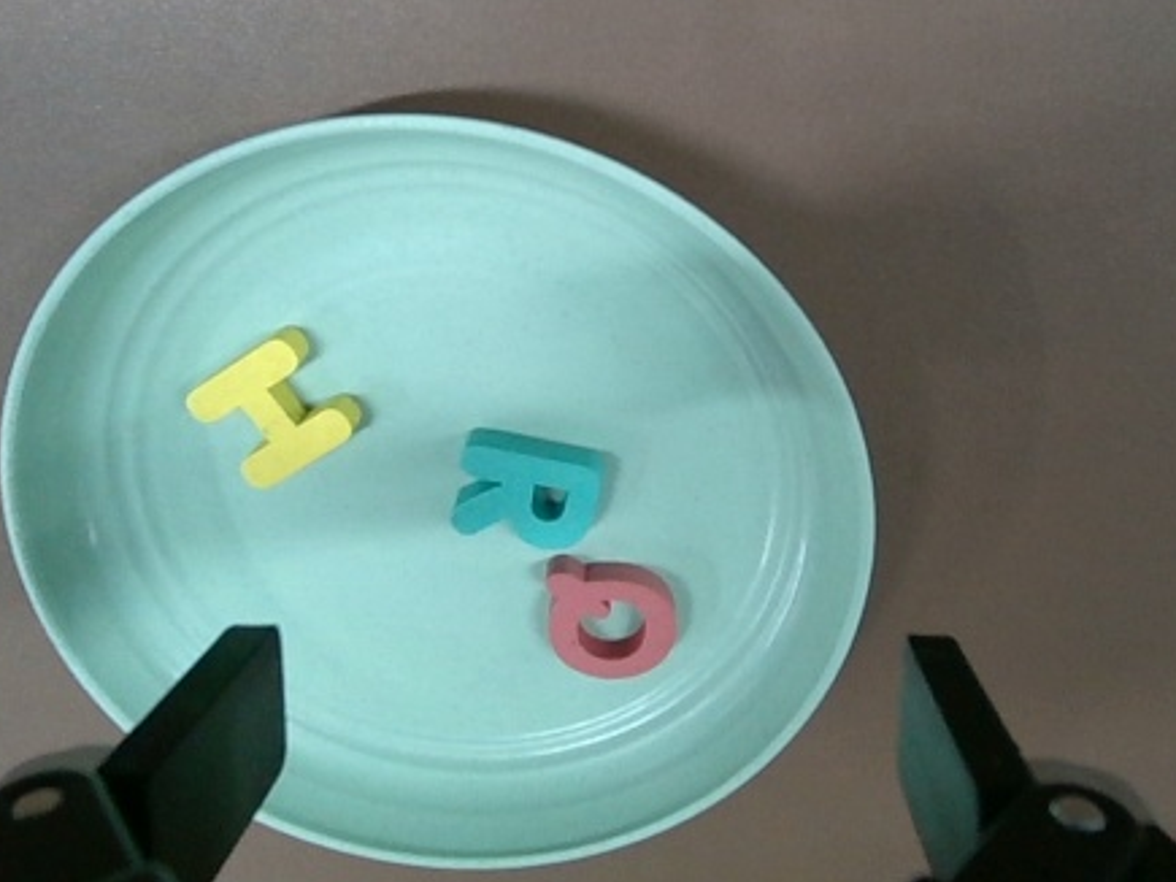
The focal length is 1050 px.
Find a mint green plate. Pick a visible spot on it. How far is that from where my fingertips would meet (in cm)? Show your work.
Where the fingertips would meet: pixel (594, 686), depth ≈ 16.4 cm
Mint green plate: pixel (112, 334), depth ≈ 24.0 cm
Ahead = object depth - fingertip depth = 24.0 - 16.4 = 7.6 cm
Right of the fingertips ≈ -11.6 cm
Down from the fingertips ≈ -5.2 cm
Distance = √(ahead² + right² + down²) = √(7.6² + (-11.6)² + (-5.2)²) = 14.8 cm
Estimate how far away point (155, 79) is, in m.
0.231
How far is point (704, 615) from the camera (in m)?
0.270
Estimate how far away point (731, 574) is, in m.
0.265
